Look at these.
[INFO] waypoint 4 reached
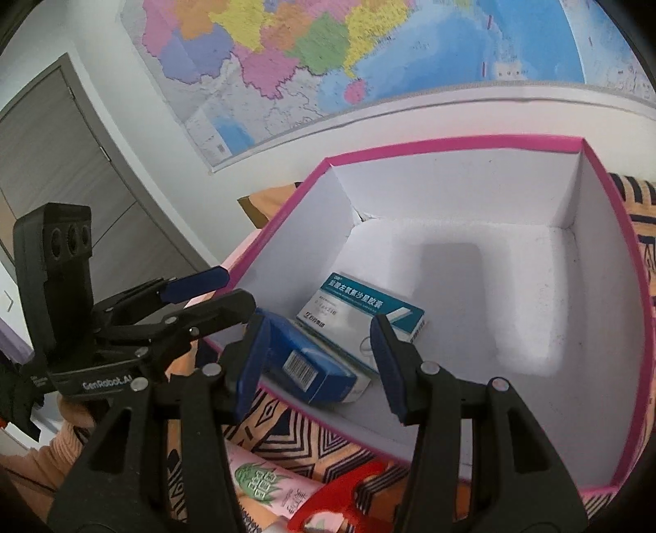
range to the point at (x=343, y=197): 0.317m.
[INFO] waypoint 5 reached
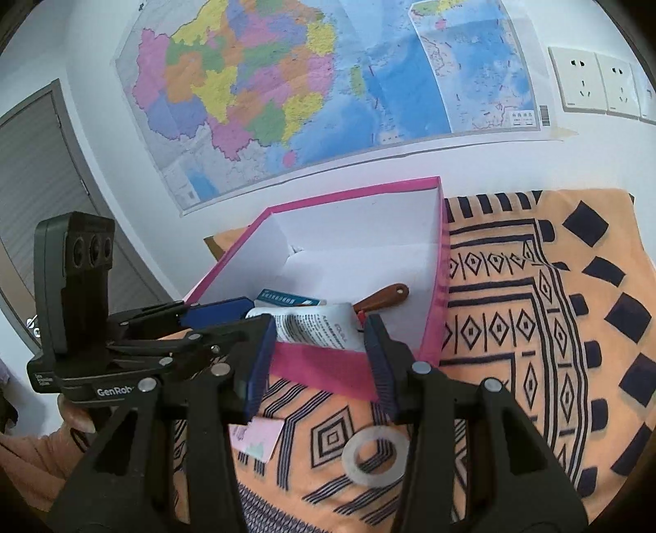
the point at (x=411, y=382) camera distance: 0.070m.
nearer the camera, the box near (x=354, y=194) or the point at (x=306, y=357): The point at (x=306, y=357).
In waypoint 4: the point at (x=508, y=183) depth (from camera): 0.181m.
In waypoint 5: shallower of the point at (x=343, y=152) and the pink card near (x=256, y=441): The pink card near (x=256, y=441).
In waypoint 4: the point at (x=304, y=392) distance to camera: 0.156m.
